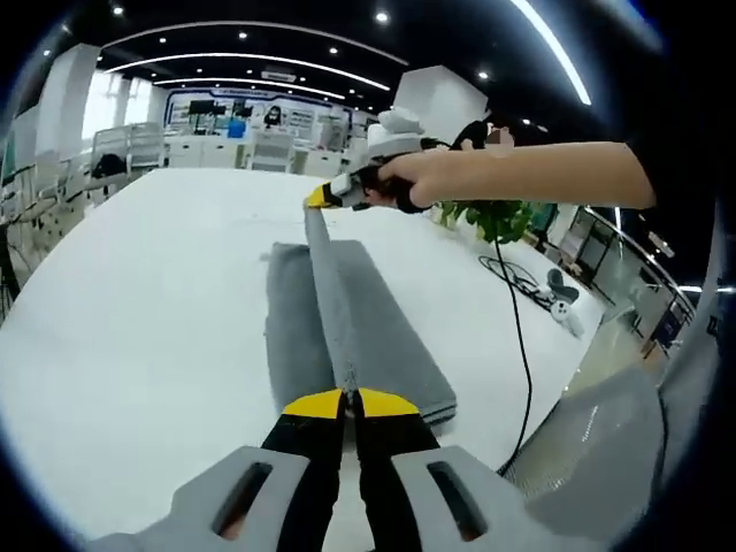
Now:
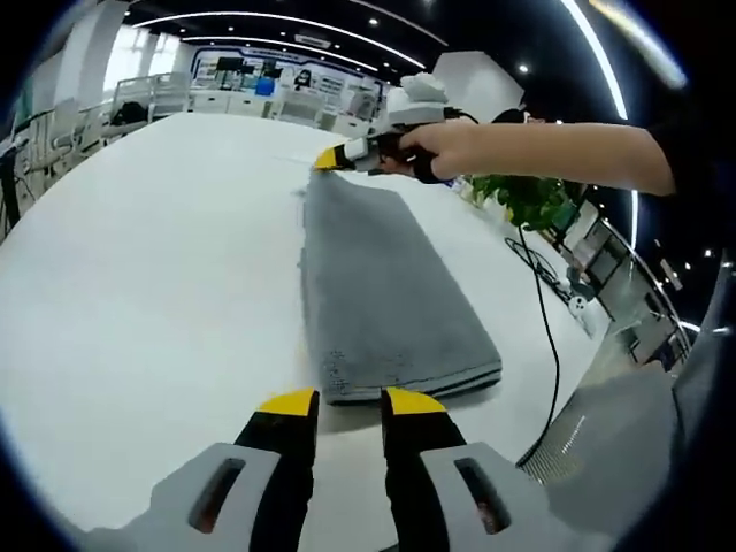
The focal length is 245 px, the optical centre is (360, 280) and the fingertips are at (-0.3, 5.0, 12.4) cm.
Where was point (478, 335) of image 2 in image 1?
[434, 376]
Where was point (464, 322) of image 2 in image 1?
[420, 365]
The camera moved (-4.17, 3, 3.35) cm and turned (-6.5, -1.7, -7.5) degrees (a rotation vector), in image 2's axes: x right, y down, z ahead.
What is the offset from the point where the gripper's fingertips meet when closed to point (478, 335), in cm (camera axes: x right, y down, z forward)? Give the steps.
In image 1: (434, 376)
Lens distortion: too large to triangulate
Estimated depth ~ 21.5 cm
Right of the camera ~ 11.6 cm
Down from the camera ~ 5.4 cm
Offset = (right, down, depth) - fingertips = (11.6, 5.4, 21.5) - (-0.3, 5.0, 12.4) = (11.9, 0.4, 9.1) cm
Between the fingers? no
